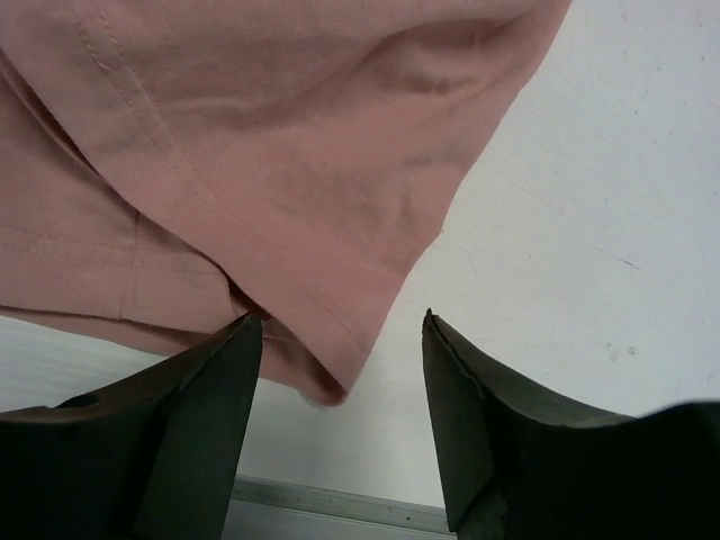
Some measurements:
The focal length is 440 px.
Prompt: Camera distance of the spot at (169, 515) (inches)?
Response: 3.1

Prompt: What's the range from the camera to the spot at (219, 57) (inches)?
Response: 5.4

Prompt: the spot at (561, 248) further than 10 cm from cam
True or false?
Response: true

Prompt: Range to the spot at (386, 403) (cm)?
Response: 20.1

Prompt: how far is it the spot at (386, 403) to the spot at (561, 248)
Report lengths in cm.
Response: 13.1

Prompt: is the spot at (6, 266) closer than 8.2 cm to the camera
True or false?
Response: false

